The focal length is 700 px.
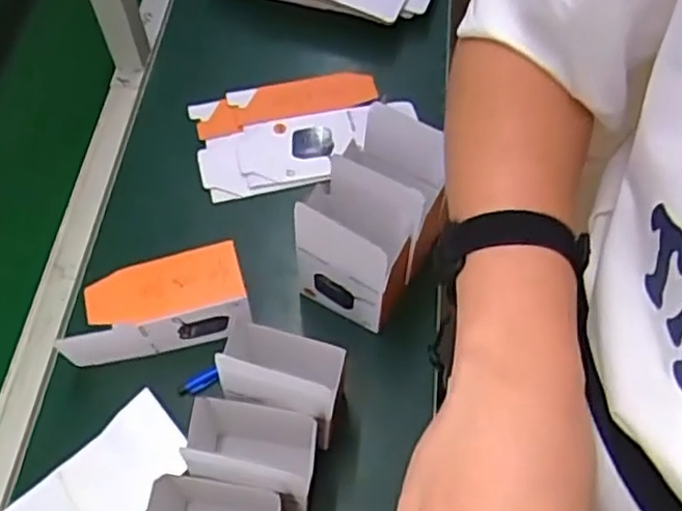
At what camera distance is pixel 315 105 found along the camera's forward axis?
888 mm

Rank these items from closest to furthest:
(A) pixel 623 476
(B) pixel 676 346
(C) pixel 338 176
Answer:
1. (B) pixel 676 346
2. (A) pixel 623 476
3. (C) pixel 338 176

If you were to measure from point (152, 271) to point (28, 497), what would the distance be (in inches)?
9.60

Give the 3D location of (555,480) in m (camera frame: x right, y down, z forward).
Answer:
(0.085, 0.089, 0.292)

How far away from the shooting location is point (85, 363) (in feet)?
2.284

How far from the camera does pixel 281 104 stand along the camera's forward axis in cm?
86.7

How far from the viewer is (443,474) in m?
0.305

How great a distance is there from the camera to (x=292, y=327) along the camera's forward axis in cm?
77.2

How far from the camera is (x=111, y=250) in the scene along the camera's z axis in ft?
2.962

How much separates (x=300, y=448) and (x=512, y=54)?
1.398 feet

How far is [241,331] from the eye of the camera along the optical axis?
0.627 m

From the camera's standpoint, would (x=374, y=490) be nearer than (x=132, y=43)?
Yes

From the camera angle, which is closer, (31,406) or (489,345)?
(489,345)

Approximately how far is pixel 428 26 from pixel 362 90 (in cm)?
13.6

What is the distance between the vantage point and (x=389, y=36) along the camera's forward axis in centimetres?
94.2

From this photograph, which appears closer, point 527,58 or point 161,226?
point 527,58

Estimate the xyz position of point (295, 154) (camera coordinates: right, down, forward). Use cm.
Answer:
(-5.5, -12.1, 83.7)

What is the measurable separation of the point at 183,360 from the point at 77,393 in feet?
0.359

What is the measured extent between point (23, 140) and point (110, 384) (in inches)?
16.65

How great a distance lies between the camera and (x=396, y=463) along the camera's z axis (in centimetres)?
71.8

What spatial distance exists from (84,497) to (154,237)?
0.359m

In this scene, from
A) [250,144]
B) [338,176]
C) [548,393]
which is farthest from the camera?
[250,144]

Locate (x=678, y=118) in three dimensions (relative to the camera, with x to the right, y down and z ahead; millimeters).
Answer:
(141, -58, 304)
